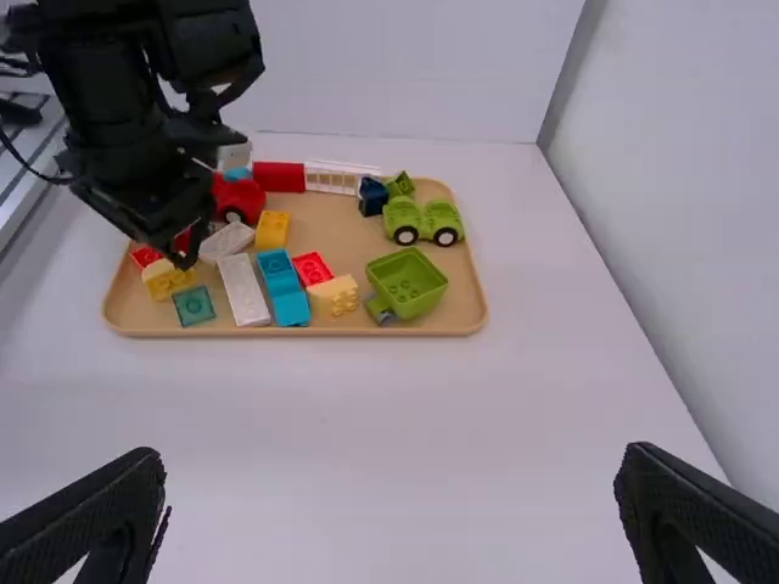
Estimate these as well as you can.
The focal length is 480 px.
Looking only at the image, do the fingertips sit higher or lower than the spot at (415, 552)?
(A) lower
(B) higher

(B)

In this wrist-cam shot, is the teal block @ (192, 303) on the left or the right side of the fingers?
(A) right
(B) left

(B)

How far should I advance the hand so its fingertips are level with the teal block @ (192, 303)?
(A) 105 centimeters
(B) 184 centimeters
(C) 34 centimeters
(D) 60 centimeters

(C)

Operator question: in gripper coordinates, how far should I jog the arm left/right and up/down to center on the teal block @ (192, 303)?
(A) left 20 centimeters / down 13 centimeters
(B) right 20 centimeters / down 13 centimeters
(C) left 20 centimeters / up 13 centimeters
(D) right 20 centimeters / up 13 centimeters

(A)

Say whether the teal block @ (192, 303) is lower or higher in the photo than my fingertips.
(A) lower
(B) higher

(B)

